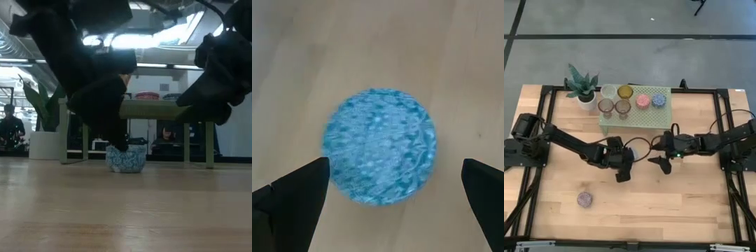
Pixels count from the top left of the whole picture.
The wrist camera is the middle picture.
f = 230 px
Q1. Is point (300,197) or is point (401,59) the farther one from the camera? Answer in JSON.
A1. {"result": "point (401,59)"}

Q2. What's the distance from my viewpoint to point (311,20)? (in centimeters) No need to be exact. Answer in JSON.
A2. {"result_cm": 20}

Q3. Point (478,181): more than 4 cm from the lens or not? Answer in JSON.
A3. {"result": true}

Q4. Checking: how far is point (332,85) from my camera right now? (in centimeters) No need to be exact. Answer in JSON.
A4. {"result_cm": 18}

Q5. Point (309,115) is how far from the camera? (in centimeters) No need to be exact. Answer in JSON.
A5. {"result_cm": 18}

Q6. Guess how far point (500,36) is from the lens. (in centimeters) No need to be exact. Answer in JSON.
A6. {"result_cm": 16}

